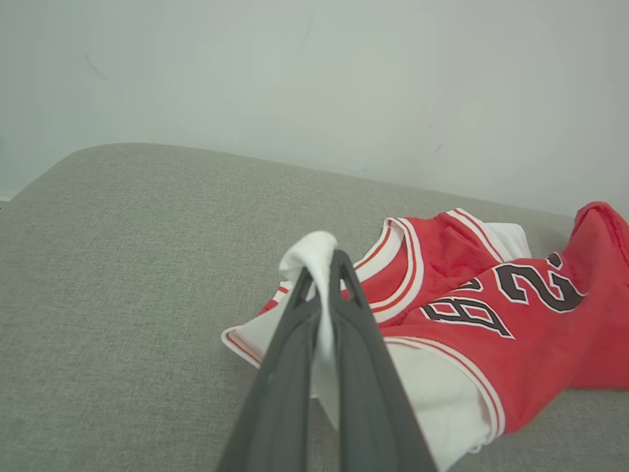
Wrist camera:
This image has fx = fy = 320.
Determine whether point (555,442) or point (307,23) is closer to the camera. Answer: point (555,442)
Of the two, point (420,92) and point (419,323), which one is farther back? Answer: point (420,92)
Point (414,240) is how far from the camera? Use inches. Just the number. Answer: 11.4
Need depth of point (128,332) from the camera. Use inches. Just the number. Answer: 7.8
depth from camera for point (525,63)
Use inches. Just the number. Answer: 18.4
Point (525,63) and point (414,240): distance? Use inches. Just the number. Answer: 15.7
